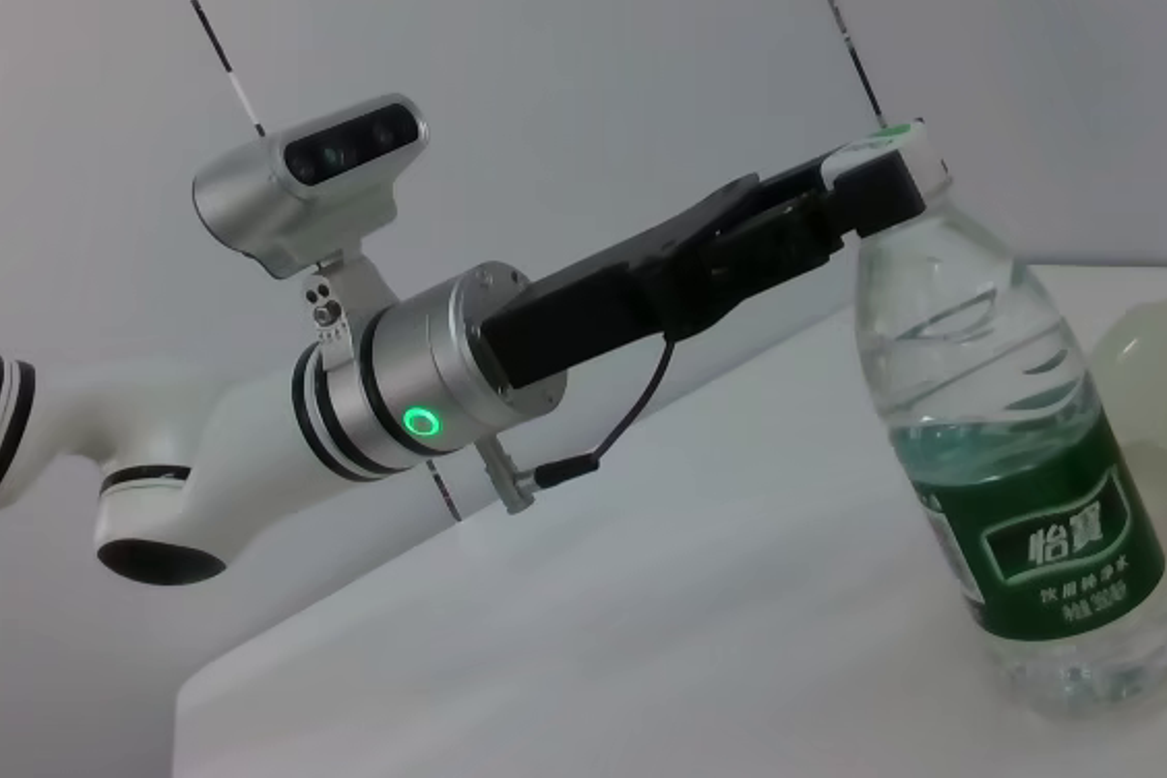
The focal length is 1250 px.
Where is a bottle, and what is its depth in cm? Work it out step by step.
Pixel: (973, 365)
Edge pixels: (870, 138), (1123, 701)
Apparent size = √((1123 - 870)² + (701 - 138)²) = 617 px
Real size ≈ 18.6 cm
Distance = focal length · real size / apparent size = 1250 · 18.6 / 617 = 37.7 cm
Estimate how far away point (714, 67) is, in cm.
88.5
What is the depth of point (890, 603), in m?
0.499
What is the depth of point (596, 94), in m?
0.867
